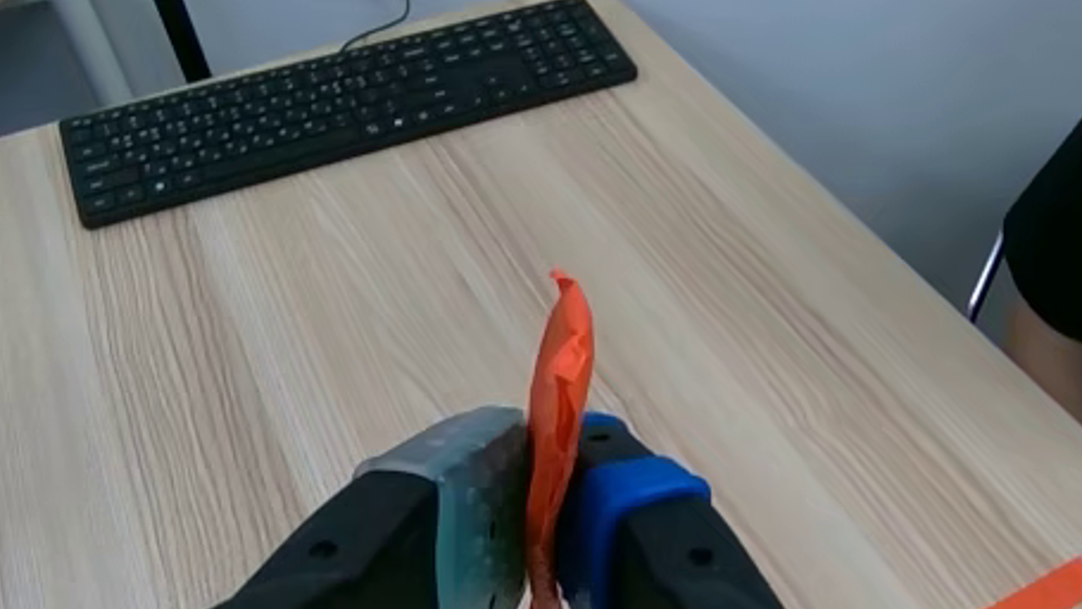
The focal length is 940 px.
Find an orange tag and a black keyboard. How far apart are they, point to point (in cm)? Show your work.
Orange tag: at (562, 396), depth ≈ 11.0 cm
Black keyboard: at (343, 98), depth ≈ 69.9 cm
Difference across the image ≈ 32.1 cm
Depth difference = 69.9 − 11.0 = 58.9 cm
Straight-line distance = √(difference across the image² + depth difference²) = √(32.1² + 58.9²) = 67.1 cm
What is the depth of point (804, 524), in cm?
48.8
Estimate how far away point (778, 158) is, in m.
0.678
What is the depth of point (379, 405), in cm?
53.8
